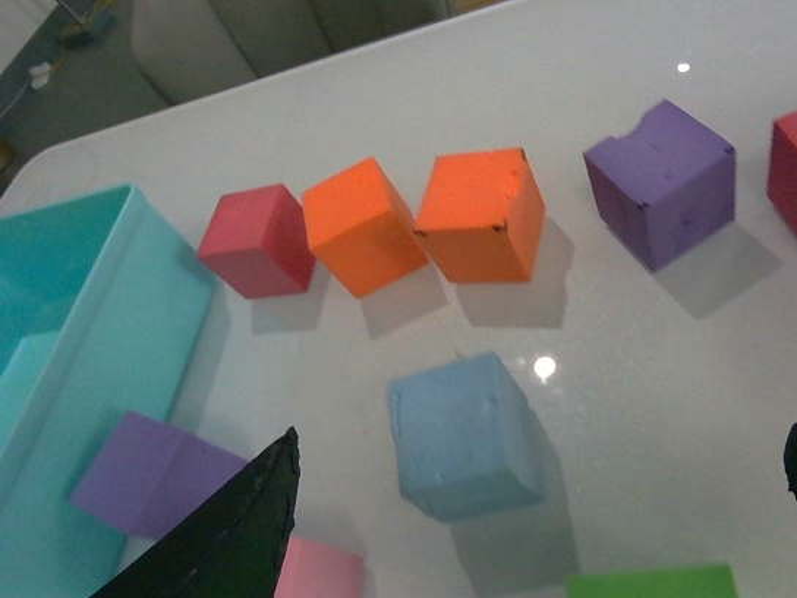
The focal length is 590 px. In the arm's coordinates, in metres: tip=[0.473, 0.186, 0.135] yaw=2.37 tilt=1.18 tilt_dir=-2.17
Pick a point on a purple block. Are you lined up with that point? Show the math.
Purple block: at (662, 179)
Spot straight below the gripper: (639, 596)
Gap right in the image ≈ 0.043 m
Gap up in the image ≈ 0.201 m
Image right, in the arm's axes = (cos(yaw), sin(yaw)) = (cos(2.37), sin(2.37)) = (-0.717, 0.697)
Image up, in the arm's axes = (-sin(yaw), cos(yaw)) = (-0.697, -0.717)
Move = gap right × image right + gap up × image up = 0.043 × (-0.717, 0.697) + 0.201 × (-0.697, -0.717) = (-0.171, -0.114) m
Target = tip + move = (0.473, 0.186) + (-0.171, -0.114) = (0.302, 0.072) m
Distance to move = √((-0.171)² + (-0.114)²) = 0.206 m
Lined up (within 0.02 m)? 0.206 ≥ 0.02, so no
